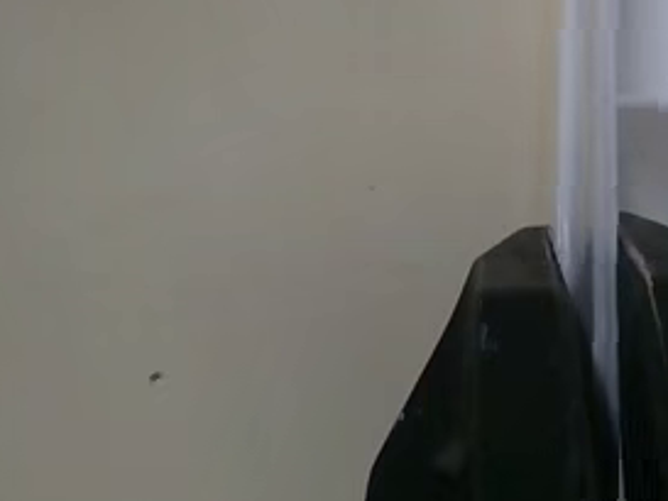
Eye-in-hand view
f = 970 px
The spot at pixel column 348, row 6 is how far from the camera? Report lengths in inches. -> Around 4.4 in.
depth from camera for the spot at pixel column 336, row 3
Report lengths in inches. -> The spot at pixel column 336, row 3 sits about 4.4 in away.
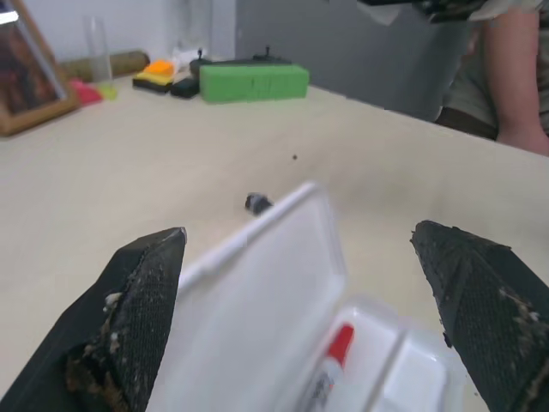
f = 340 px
The spot at pixel column 482, row 253 is how far from the camera? Report lengths in inches. -> Around 2.9 in.
depth from camera for the spot at pixel column 106, row 272
Report lengths in inches. -> The spot at pixel column 106, row 272 sits about 2.8 in away.
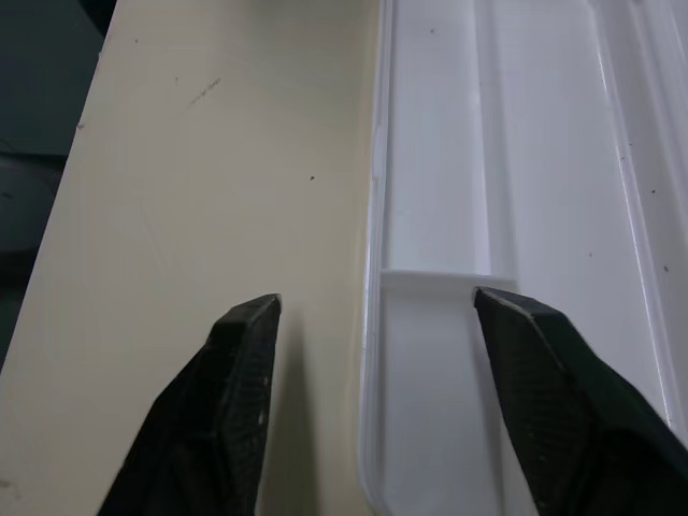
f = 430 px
The spot at pixel column 113, row 62 is how far from the camera? Report lengths in inches. -> Around 6.2 in.
depth from camera for the spot at pixel column 530, row 481
Report lengths in inches. -> The spot at pixel column 530, row 481 sits about 3.0 in away.
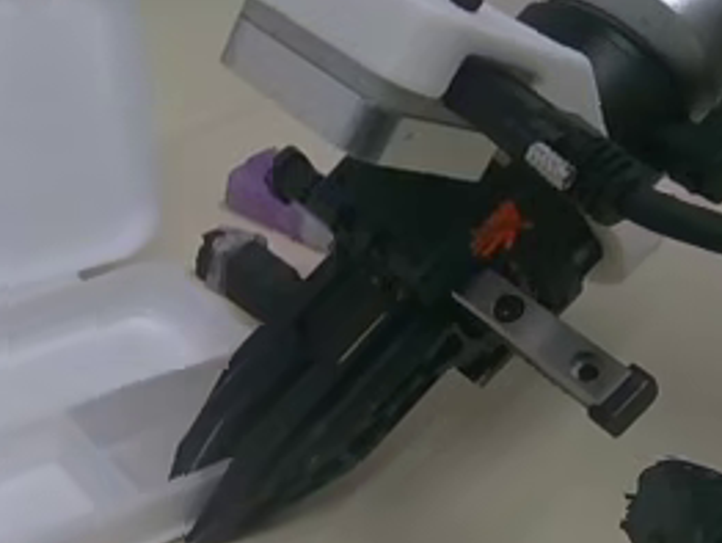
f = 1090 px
The spot at pixel column 139, row 114 is how far from the camera? Report lengths in inches. -> Around 12.8 in.
depth from camera for the spot at pixel column 177, row 445
Report lengths in inches. -> The spot at pixel column 177, row 445 sits about 10.5 in away.
